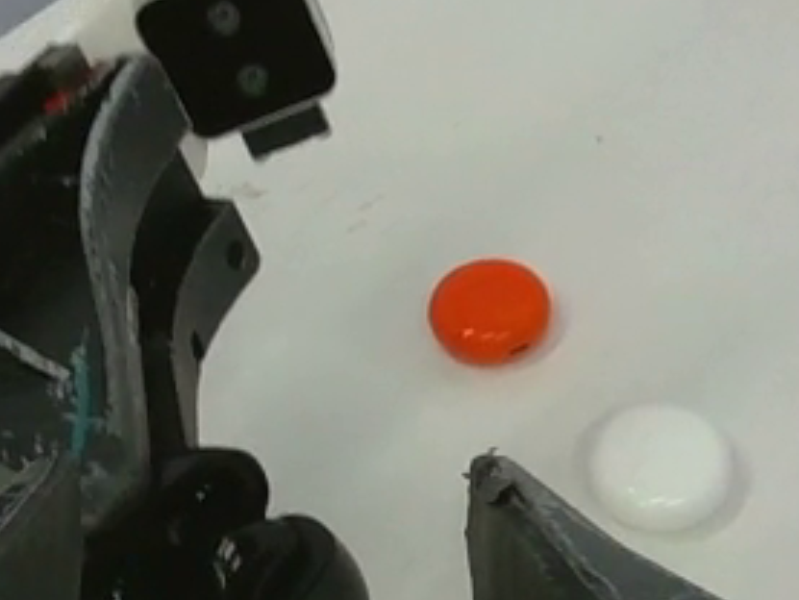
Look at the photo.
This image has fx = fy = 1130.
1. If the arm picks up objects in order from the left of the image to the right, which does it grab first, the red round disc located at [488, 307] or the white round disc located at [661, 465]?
The red round disc
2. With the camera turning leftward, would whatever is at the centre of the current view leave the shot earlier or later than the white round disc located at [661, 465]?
Later
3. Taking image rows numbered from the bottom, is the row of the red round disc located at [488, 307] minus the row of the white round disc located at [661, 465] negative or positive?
Positive
